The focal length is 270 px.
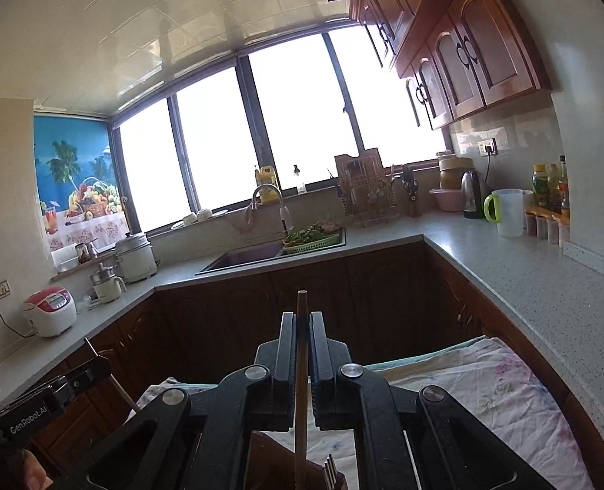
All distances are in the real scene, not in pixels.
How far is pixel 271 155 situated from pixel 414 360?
1.67 m

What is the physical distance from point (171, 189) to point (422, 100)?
1917 mm

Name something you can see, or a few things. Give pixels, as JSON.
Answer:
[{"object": "wooden chopstick", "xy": [301, 386]}]

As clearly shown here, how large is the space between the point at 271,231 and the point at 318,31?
1532mm

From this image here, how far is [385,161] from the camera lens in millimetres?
1697

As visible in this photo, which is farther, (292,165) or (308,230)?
(292,165)

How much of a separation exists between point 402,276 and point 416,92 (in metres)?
1.02

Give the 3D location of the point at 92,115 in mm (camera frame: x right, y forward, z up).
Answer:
(-1821, 1593, 1148)

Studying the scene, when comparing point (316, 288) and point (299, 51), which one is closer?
point (316, 288)

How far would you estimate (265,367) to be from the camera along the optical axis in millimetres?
80

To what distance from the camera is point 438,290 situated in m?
0.96

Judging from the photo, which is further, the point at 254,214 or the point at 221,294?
the point at 254,214

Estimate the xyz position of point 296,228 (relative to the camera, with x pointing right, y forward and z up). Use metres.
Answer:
(-0.032, 1.667, 0.101)

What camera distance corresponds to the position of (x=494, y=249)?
687mm

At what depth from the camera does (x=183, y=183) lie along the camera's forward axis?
1.95 meters

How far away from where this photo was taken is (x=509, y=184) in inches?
39.72

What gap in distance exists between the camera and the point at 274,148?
5.913 ft

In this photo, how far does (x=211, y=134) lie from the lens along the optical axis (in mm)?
1853
